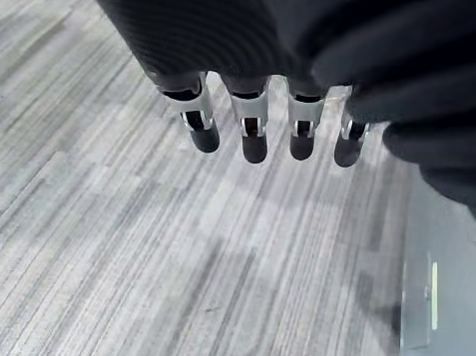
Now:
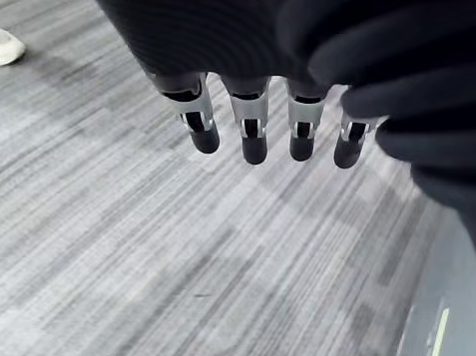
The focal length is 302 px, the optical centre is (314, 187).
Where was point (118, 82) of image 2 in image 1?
[59, 121]
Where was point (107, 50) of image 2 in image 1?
[36, 90]
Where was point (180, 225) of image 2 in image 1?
[170, 251]
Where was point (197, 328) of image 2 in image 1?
[216, 341]
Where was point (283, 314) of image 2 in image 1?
[292, 304]
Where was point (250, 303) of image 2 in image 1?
[259, 303]
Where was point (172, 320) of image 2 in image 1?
[191, 340]
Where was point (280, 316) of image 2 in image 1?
[290, 307]
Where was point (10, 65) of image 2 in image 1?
out of view
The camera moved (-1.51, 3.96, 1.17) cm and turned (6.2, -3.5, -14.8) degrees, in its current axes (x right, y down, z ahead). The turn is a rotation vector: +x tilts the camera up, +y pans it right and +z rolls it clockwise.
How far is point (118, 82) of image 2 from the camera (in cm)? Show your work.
In image 1: (59, 121)
Lens distortion: small
Corrected for the turn = (59, 121) rotated by (-6.2, 3.5, 14.8) degrees = (114, 101)
Shift in y = 101 - 82 = 19 px
Pixels from centre = 101 - 187 = -86 px
Depth = (focal length × move down - pixels from centre × move ahead) / shift = (302 × 3.96 - (-86) × 1.17) / 19 = (1195.92 - (-100.62)) / 19 = 1296.54 / 19 = 68.2 cm
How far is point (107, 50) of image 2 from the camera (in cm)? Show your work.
In image 1: (36, 90)
Lens distortion: small
Corrected for the turn = (36, 90) rotated by (-6.2, 3.5, 14.8) degrees = (104, 69)
Shift in y = 69 - 50 = 19 px
Pixels from centre = 69 - 187 = -118 px
Depth = (focal length × move down - pixels from centre × move ahead) / shift = (302 × 3.96 - (-118) × 1.17) / 19 = (1195.92 - (-138.06)) / 19 = 1333.98 / 19 = 70.2 cm
